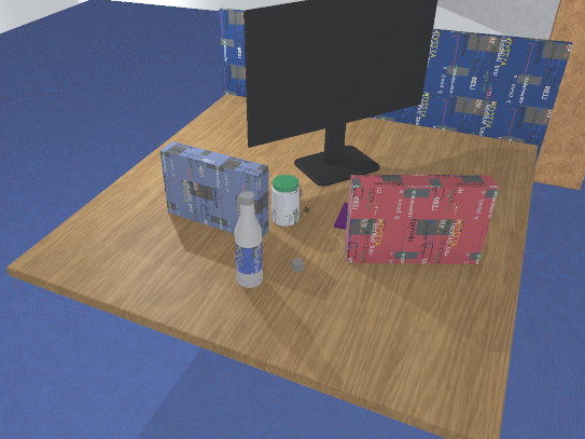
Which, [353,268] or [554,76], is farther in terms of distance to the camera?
[554,76]

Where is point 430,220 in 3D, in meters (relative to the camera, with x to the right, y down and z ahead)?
(0.304, 0.002, 1.267)

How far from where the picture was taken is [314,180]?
5.328 ft

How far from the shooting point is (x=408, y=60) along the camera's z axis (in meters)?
1.628

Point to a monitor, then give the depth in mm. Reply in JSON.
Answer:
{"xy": [336, 68], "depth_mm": 1514}

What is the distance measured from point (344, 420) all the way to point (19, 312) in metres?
1.401

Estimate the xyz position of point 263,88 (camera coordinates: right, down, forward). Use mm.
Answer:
(-76, -339, 1431)

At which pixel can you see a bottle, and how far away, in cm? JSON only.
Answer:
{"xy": [248, 244], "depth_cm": 118.3}

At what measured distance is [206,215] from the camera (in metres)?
1.428

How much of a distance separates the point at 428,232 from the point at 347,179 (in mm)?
410

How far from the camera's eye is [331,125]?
5.281ft

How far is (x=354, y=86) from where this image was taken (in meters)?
1.578

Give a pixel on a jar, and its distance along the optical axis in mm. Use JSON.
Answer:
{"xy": [286, 200], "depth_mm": 1394}

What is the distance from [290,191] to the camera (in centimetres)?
138.6

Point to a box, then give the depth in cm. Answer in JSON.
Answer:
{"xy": [418, 218], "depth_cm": 126.3}

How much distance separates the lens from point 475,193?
1227mm

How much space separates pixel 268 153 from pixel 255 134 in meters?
0.278

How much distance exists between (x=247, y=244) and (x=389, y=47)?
750 millimetres

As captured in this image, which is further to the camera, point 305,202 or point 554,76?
point 554,76

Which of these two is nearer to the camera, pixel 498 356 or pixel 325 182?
pixel 498 356

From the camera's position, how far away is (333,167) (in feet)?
5.517
